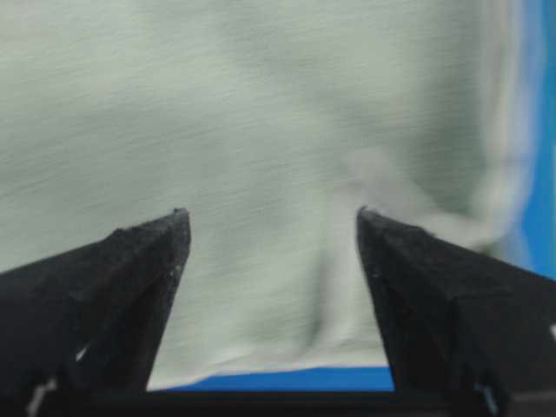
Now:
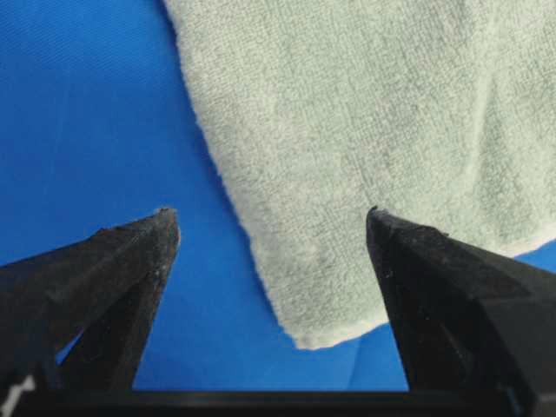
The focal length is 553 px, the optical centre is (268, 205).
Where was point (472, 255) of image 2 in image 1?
on the gripper
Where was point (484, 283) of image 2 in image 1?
on the gripper
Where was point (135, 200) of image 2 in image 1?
out of view
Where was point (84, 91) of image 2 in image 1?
out of view
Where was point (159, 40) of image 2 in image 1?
out of view
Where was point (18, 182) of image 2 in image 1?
out of view
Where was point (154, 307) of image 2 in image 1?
on the gripper
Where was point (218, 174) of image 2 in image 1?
out of view
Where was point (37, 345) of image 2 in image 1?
on the gripper
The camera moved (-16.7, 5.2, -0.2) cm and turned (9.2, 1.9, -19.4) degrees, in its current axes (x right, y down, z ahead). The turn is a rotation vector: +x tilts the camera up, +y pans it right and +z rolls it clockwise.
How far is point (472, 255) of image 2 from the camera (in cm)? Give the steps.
In image 1: it moves with the camera, so can't triangulate
Estimated depth: about 11.5 cm
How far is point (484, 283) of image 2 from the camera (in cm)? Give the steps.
In image 1: it moves with the camera, so can't triangulate
Estimated depth: about 10.0 cm
